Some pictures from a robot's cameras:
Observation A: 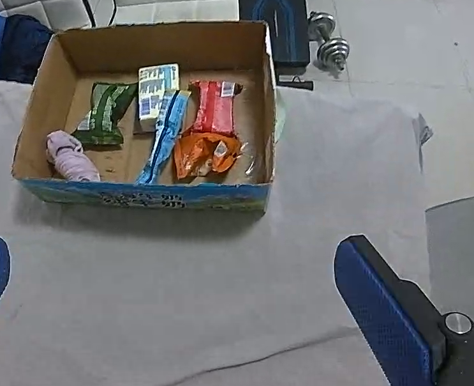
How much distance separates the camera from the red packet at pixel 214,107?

approx. 54.7 cm

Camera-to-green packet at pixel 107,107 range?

approx. 53.5 cm

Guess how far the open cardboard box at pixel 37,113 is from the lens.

approx. 49.5 cm

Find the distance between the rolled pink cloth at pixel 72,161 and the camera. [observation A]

approx. 50.5 cm

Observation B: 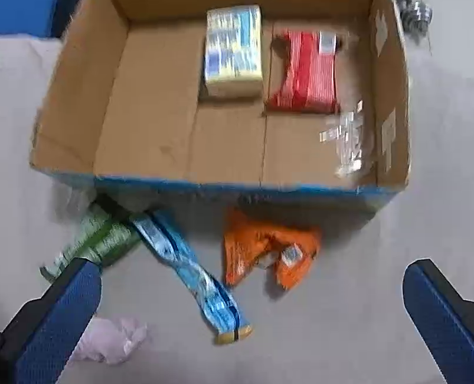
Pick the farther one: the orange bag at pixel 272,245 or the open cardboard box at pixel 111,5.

the open cardboard box

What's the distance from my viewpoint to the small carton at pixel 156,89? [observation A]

approx. 54.9 cm

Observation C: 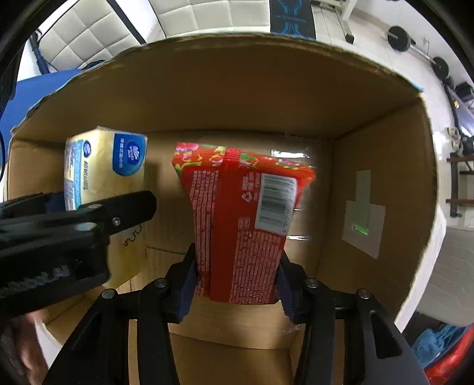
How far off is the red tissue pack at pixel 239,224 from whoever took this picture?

approx. 8.3 cm

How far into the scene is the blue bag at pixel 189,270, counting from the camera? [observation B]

approx. 35.0 cm

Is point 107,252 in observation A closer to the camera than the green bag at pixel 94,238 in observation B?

no

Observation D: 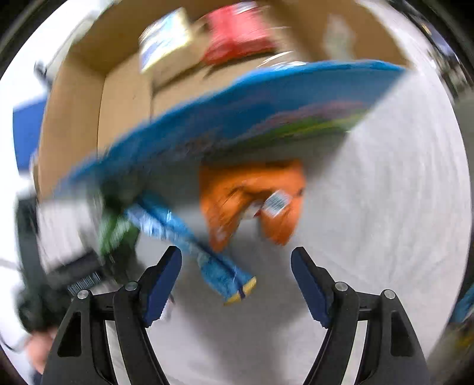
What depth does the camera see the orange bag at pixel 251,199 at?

approx. 12.4 cm

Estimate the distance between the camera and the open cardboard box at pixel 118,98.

approx. 18.5 cm

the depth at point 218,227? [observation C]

approx. 8.3 cm

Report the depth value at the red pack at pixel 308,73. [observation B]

approx. 34.4 cm

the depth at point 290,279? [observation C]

approx. 7.7 cm

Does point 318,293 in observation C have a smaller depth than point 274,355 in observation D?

yes

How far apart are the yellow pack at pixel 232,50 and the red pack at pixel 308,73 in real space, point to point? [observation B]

approx. 8.1 cm

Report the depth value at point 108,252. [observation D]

approx. 16.8 cm

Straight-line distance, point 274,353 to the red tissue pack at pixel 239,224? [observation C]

approx. 21.1 cm

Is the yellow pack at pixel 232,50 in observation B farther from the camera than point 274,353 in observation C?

yes

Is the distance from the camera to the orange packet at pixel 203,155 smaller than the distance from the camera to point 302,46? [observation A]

yes

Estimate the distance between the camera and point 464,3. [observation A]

approx. 167.7 cm

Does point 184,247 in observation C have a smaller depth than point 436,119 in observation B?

yes

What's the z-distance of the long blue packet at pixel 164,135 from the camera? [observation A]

approx. 52.5 cm

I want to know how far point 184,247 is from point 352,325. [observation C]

approx. 15.5 cm

